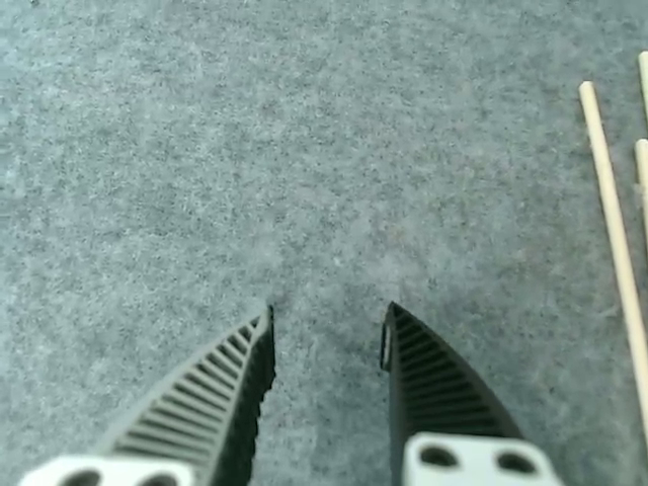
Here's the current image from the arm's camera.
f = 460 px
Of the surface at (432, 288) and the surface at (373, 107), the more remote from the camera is the surface at (373, 107).
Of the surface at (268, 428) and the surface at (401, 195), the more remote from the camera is the surface at (401, 195).
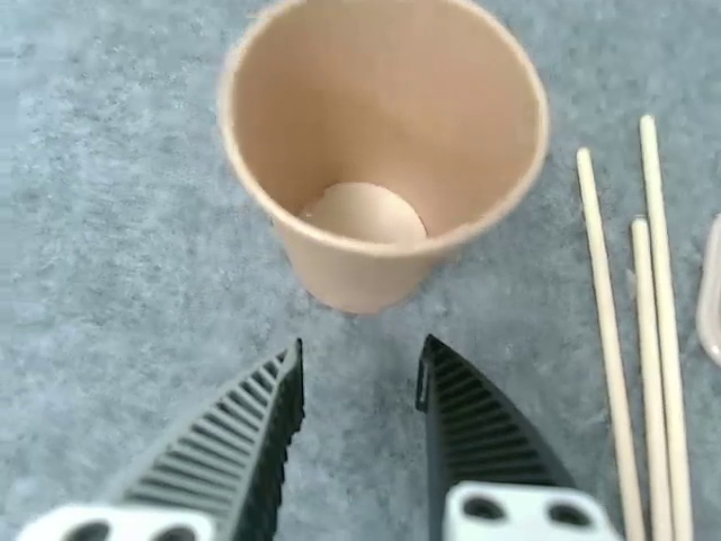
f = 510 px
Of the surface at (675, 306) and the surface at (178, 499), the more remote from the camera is the surface at (675, 306).
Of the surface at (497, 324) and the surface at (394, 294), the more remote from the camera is the surface at (497, 324).
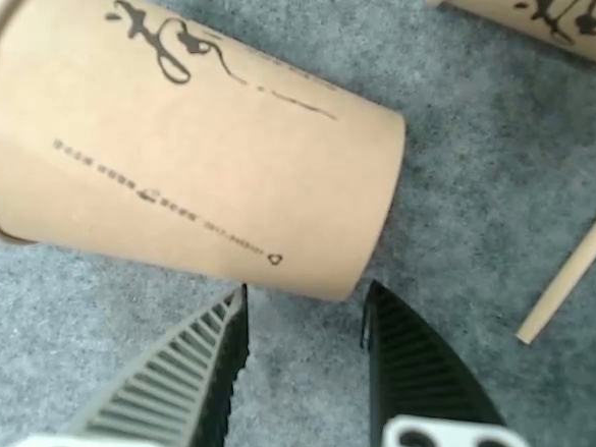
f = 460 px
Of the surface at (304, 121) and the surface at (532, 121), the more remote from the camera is the surface at (532, 121).
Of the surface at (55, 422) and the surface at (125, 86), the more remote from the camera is the surface at (55, 422).
